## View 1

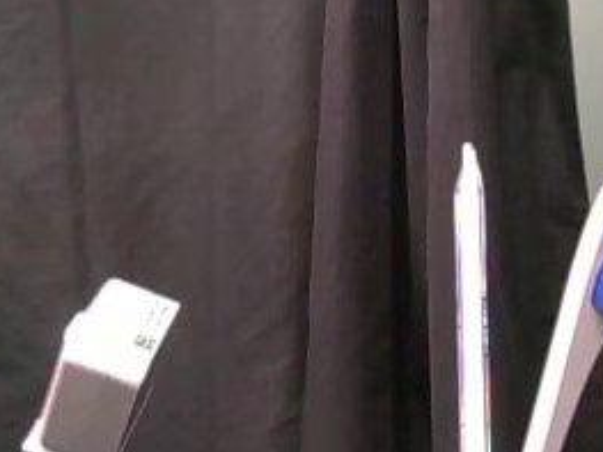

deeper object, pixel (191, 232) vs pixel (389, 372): Pixel (191, 232)
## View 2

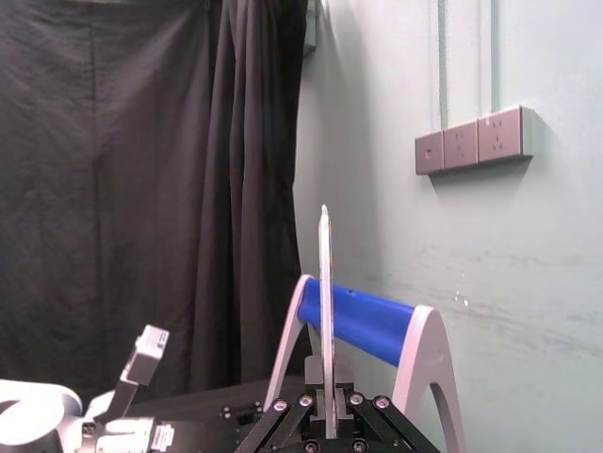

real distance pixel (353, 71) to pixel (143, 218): 82.9 cm
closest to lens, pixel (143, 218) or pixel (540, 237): Pixel (540, 237)
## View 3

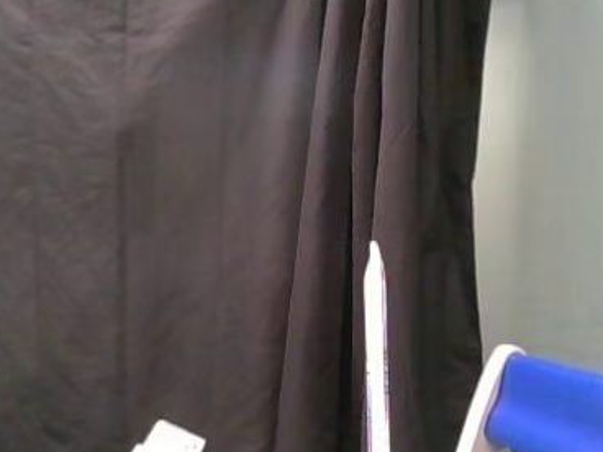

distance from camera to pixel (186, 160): 123.2 cm
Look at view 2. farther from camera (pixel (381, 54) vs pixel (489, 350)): Pixel (381, 54)
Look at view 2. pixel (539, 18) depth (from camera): 65.2 cm
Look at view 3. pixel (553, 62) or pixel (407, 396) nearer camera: Pixel (407, 396)
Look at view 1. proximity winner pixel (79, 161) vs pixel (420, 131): Pixel (420, 131)
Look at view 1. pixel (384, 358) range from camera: 104.1 cm
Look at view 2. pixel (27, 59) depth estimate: 118.8 cm
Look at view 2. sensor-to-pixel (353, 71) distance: 116.4 cm
